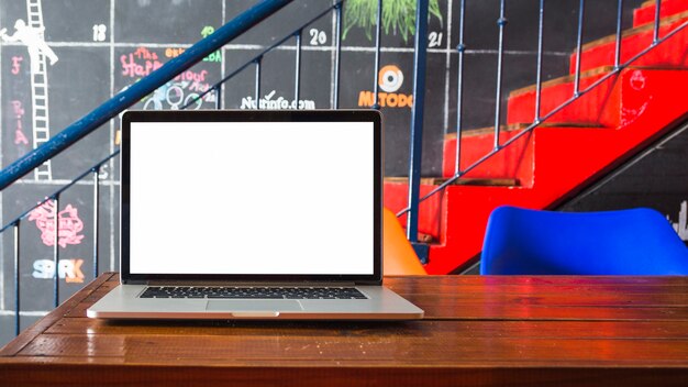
> what length is the laptop keyboard
A rough figure will do. Answer in a sentence.
It measures roughly 0.3 metres.
> Width of the silver laptop seen at (252, 219) please. A rough figure will do. Tell me briefly.
0.3 metres
> In this picture, how far from the camera is the laptop hinge? A rough figure will do. Answer in a sentence.
It's about 1.4 metres away.
> The laptop screen bezel — real length? A rough figure will do. Tell me briefly.
Looks like 0.4 metres.
> Range to the laptop keyboard? A rough figure will do. Tell me briefly.
1.3 metres from the camera.
> Can you estimate how long the laptop hinge is? A rough figure will do. Answer in a sentence.
It measures roughly 0.3 metres.
> Guess how far the laptop screen bezel is from the lens. A rough figure will do. Tell me briefly.
Approximately 1.4 metres.
